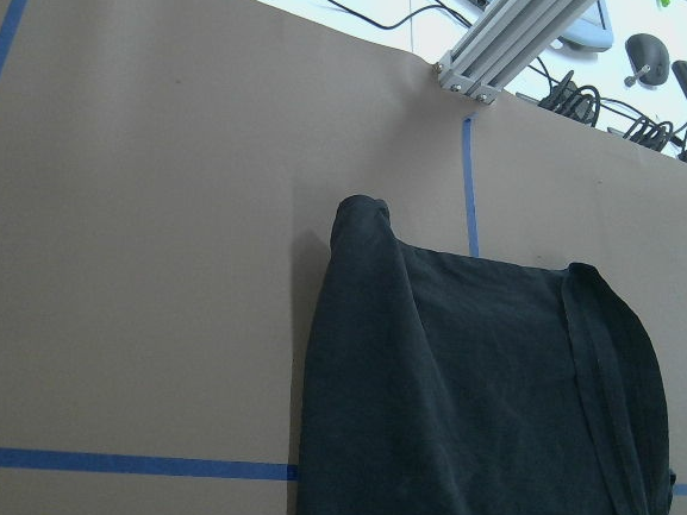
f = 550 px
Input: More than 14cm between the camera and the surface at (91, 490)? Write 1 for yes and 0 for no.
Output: 1
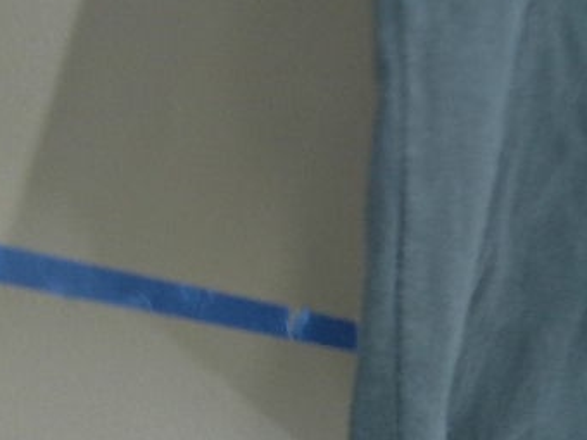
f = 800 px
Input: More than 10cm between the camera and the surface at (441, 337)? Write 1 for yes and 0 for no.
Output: 1
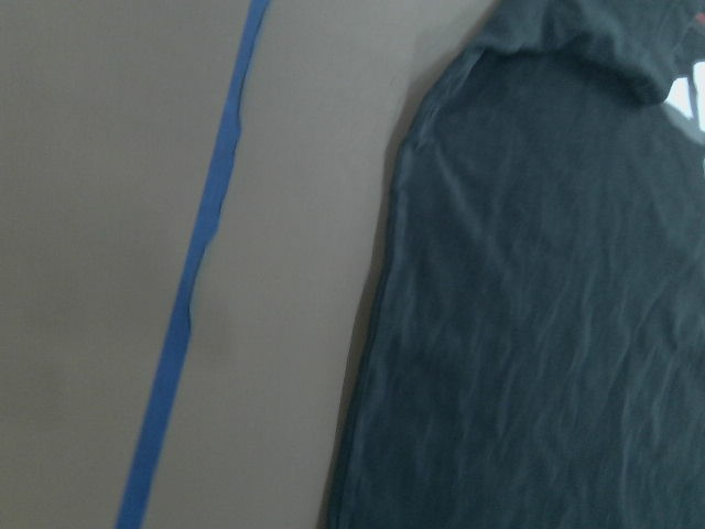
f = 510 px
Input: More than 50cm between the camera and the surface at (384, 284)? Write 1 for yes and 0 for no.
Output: 0
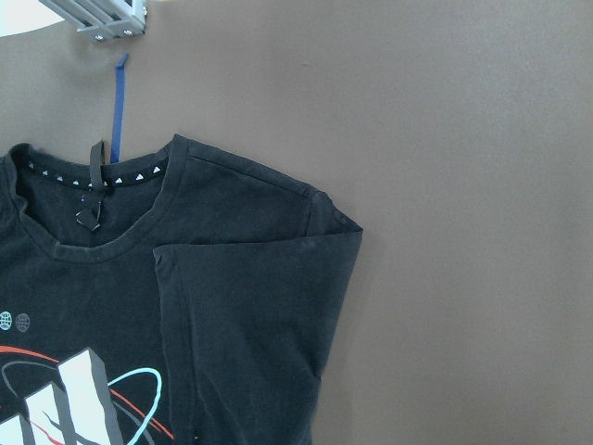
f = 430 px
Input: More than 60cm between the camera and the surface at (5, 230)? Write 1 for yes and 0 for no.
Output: 0
